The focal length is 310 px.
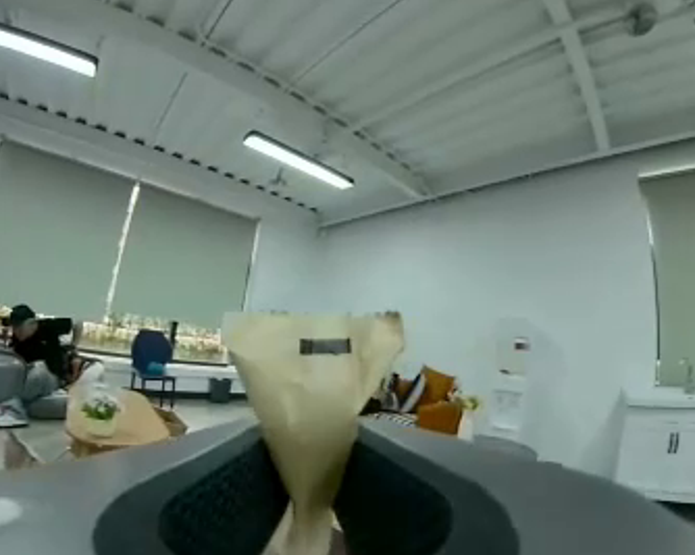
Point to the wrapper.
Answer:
[309, 406]

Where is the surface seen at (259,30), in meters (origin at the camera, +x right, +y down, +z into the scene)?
(-0.534, -1.597, 1.634)

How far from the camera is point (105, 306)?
9.953 feet

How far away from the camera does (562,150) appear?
97.42 inches

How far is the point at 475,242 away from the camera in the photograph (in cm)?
318.1

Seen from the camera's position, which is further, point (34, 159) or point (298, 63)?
point (34, 159)

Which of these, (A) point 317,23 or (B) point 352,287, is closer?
(A) point 317,23

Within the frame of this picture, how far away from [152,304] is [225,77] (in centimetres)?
282.2

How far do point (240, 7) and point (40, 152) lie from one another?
117.90 inches

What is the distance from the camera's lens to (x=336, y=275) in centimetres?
452.9

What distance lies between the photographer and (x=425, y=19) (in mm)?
1534

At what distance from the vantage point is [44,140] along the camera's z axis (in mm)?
2385

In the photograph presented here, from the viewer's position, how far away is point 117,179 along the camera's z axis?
3082 mm

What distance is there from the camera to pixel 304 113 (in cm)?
234.8

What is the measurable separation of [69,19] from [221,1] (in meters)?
1.007

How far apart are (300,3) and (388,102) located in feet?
3.509

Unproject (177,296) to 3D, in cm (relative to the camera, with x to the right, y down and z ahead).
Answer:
(-214.4, 25.6, 364.2)

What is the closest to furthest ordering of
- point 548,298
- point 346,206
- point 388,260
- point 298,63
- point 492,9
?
point 492,9
point 298,63
point 548,298
point 388,260
point 346,206
